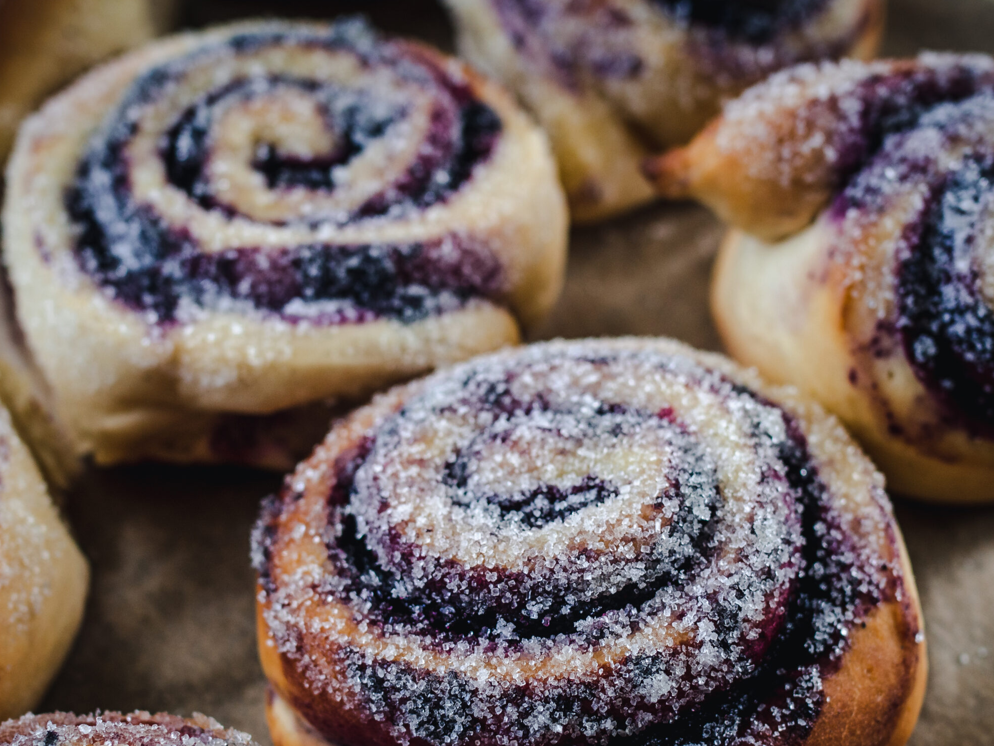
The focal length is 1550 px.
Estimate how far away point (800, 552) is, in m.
0.232
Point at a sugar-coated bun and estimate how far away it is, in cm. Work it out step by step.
Position in the image: (587, 622)
Edge pixels: (264, 632), (916, 617)
Size in pixels = sqrt((916 - 264)**2 + (632 - 617)**2) = 652 px
Actual size ~ 9.5 cm
Depth = focal length * actual size / size in pixels = 1550 * 9.5 / 652 = 22.6 cm
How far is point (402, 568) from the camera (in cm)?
22.8
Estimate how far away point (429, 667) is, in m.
0.220
